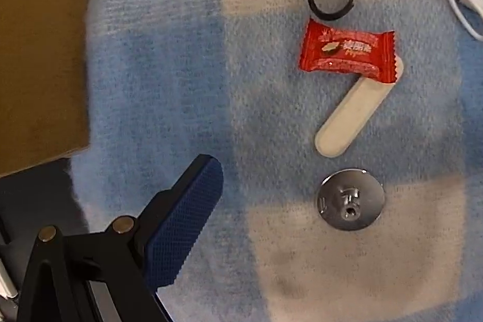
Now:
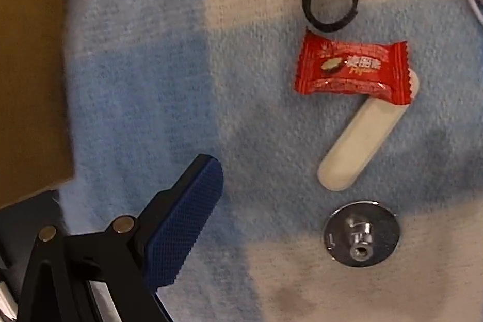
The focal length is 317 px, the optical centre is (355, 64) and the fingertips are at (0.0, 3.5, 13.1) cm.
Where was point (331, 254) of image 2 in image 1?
[322, 217]
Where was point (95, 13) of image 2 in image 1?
out of view
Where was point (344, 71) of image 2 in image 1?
[341, 53]
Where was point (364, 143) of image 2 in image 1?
[355, 116]
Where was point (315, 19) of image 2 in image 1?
[317, 9]
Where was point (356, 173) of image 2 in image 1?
[348, 142]
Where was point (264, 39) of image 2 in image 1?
[273, 25]
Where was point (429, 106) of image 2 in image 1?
[411, 87]
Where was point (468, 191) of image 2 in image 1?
[445, 165]
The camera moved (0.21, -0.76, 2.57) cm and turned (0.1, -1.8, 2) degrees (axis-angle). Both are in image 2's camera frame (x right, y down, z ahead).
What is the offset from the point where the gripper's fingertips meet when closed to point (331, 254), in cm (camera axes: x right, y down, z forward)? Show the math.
In image 1: (322, 217)
Lens distortion: too large to triangulate
Depth by eye ≈ 13.5 cm
Right of the camera ≈ -1.2 cm
Down from the camera ≈ 9.3 cm
From the fingertips = (right, down, depth) - fingertips = (-1.2, 9.3, 13.5) - (0.0, 3.5, 13.1) = (-1.2, 5.8, 0.4) cm
Would the fingertips close on that exact spot? no
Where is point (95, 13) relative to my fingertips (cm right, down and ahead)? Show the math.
In image 1: out of view, so can't triangulate
Depth by eye ≈ 12.5 cm
Right of the camera ≈ -13.8 cm
Down from the camera ≈ -2.7 cm
From the fingertips = (right, down, depth) - fingertips = (-13.8, -2.7, 12.5) - (0.0, 3.5, 13.1) = (-13.8, -6.2, -0.6) cm
Would the fingertips close on that exact spot? no
